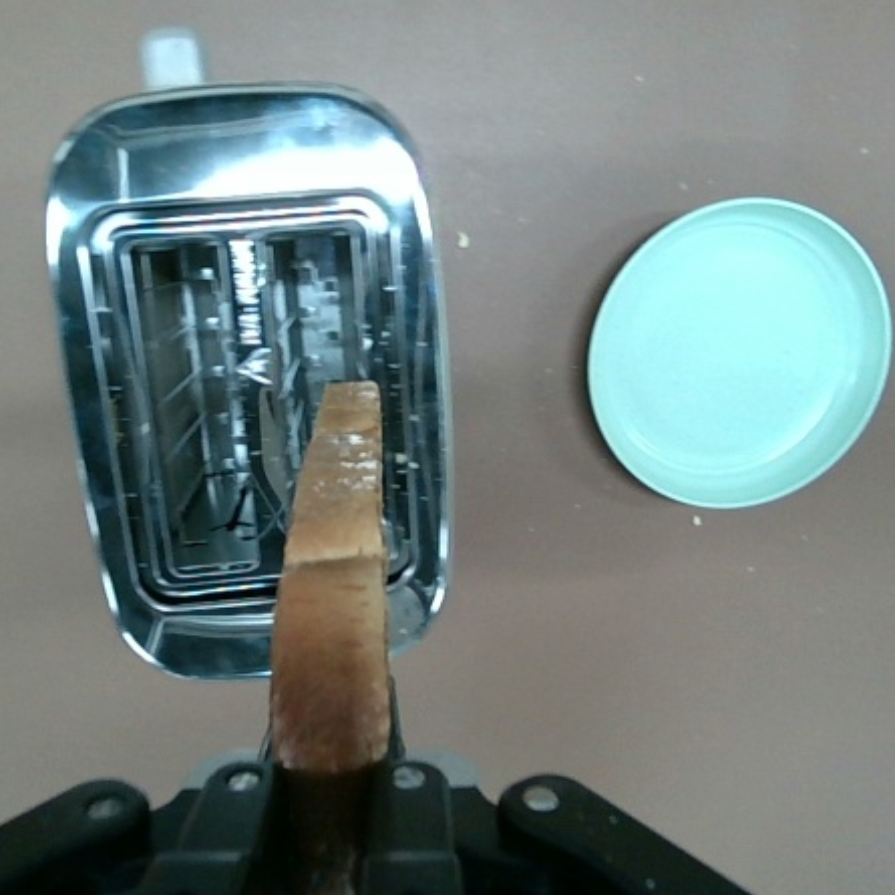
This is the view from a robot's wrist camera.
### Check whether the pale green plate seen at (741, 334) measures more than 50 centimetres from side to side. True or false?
False

